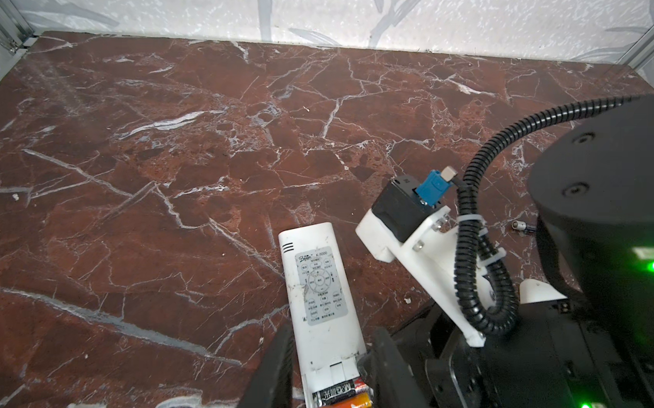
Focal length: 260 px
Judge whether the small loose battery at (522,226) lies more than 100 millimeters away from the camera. Yes
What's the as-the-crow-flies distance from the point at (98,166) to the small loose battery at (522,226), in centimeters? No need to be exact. 49 centimeters
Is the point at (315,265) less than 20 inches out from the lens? Yes
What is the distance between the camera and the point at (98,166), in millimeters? 300 millimeters
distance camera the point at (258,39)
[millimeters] 482 millimeters
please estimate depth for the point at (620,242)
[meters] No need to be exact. 0.06 meters
